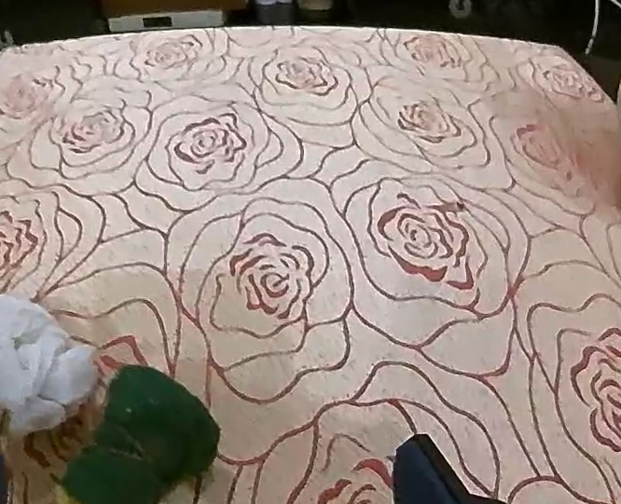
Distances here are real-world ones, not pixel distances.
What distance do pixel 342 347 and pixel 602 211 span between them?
22.4 cm

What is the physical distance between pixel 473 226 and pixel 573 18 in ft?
3.769

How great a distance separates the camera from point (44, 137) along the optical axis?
414 millimetres

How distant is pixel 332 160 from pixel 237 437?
216mm

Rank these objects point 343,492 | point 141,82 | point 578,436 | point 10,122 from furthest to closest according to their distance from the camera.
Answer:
point 141,82 > point 10,122 > point 578,436 > point 343,492

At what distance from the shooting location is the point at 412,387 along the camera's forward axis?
25.4 centimetres

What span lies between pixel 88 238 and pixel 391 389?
7.66 inches

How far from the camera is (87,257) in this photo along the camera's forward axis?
1.015 feet

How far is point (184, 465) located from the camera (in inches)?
7.85

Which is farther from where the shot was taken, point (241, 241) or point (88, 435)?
point (241, 241)

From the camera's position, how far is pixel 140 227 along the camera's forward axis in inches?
12.98

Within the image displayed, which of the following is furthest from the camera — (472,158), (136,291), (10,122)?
(10,122)

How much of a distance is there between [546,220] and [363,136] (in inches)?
5.68

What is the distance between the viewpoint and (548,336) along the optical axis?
0.913 feet

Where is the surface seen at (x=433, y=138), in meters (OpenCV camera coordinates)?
(0.093, -0.085, 0.418)

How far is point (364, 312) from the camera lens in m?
0.286

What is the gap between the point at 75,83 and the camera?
48.7 centimetres

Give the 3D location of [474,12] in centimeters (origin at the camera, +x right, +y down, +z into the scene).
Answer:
(39.0, -54.3, 120.1)

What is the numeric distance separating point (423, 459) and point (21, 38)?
1493 mm

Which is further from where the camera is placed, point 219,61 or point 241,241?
point 219,61

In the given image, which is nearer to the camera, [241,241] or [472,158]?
[241,241]

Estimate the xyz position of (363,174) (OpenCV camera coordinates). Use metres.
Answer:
(0.035, -0.051, 0.377)

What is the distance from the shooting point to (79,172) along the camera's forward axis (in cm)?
37.4
